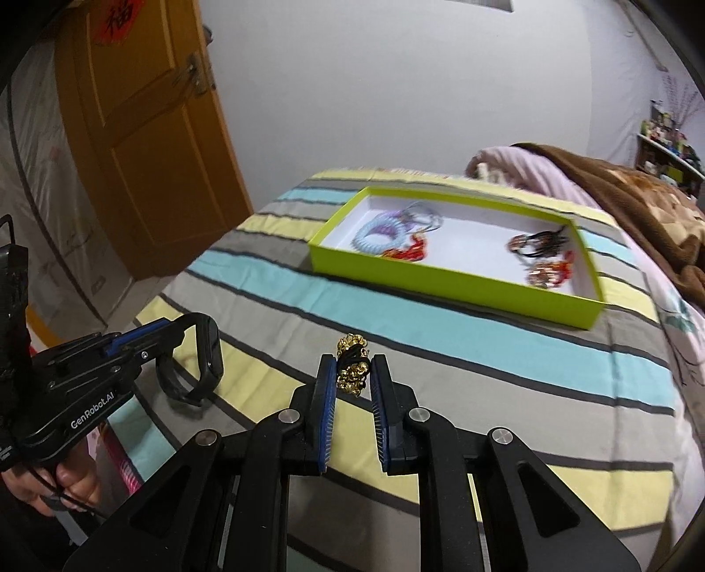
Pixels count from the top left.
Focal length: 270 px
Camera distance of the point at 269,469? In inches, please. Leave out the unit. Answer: 2.1
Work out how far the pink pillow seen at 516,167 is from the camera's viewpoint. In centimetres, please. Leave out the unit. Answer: 50.8
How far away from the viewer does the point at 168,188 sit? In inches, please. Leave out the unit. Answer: 36.8
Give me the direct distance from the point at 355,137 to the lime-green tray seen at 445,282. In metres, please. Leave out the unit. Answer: 1.168
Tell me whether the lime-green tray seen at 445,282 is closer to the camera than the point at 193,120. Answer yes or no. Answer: Yes.
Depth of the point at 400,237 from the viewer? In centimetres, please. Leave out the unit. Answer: 27.5
